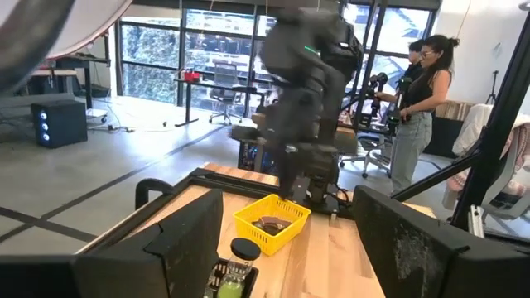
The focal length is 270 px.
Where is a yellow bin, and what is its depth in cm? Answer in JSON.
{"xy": [271, 206], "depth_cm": 66.4}
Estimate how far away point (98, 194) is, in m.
2.264
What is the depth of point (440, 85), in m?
1.948
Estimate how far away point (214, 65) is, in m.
4.719
